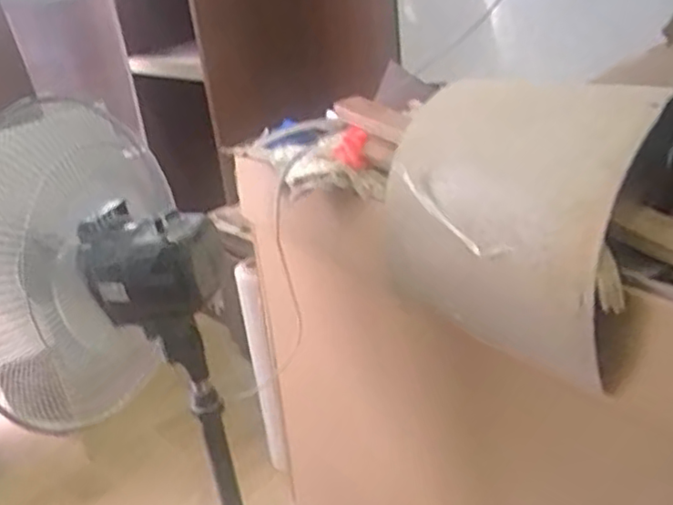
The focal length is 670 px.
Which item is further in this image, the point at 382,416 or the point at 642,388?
the point at 382,416

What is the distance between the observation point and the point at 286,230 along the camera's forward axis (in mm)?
1018

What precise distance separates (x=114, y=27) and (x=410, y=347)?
171.8cm

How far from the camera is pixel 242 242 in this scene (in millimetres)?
1641

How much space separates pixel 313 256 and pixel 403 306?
19.2cm

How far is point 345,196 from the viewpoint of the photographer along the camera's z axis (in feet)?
2.777

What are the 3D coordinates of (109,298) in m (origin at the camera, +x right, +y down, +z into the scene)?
(-0.274, 0.056, 0.794)

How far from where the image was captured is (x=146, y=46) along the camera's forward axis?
1.833m

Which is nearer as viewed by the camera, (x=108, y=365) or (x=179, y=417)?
(x=108, y=365)

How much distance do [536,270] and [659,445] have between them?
19.2 centimetres

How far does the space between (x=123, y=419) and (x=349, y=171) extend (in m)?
1.136

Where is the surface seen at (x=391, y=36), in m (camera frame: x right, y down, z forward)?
(0.126, -0.499, 1.553)

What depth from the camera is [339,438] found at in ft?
3.988

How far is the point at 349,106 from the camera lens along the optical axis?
0.886 metres

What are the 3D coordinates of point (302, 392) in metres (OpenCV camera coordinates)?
(-0.063, 0.259, 1.234)

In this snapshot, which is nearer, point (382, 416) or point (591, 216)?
point (591, 216)

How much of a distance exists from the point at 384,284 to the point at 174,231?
0.912ft

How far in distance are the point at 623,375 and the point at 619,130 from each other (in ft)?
0.742

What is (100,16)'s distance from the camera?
7.092ft

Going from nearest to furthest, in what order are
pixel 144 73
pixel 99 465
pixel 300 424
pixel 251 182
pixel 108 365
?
pixel 108 365
pixel 251 182
pixel 300 424
pixel 99 465
pixel 144 73

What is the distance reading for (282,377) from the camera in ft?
4.154

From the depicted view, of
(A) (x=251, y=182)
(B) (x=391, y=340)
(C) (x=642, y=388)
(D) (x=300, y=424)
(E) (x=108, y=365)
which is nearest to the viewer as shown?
(C) (x=642, y=388)

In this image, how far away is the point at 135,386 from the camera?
854 mm
